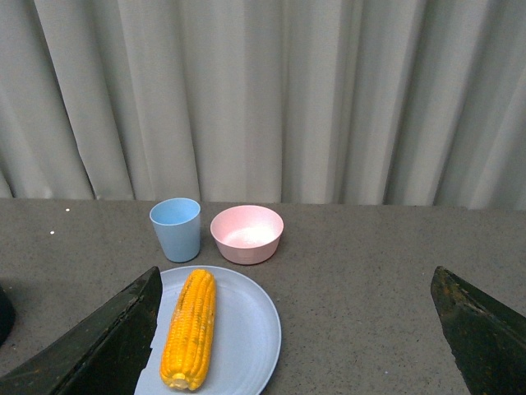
Using a heat-style depth colormap where near is light and far is dark, would the corn at <185, 361> or the cup at <177, 239> be the lighter patch? Answer the cup at <177, 239> or the corn at <185, 361>. the corn
If both were identical tools, which would look larger to this wrist camera, the cup at <177, 239> or the corn at <185, 361>? the corn
Splitting the image down the middle and listing items per half, on which half's list, left or right, does the cup at <177, 239> appear? left
If objects were handed over in order from the top of the image to the bottom, which of the corn at <185, 361> or the cup at <177, 239> would be handed over last? the corn
Ranking the objects by how close they appear to the image's bottom edge, closest first, does the cup at <177, 239> rank above the corn at <185, 361>? no
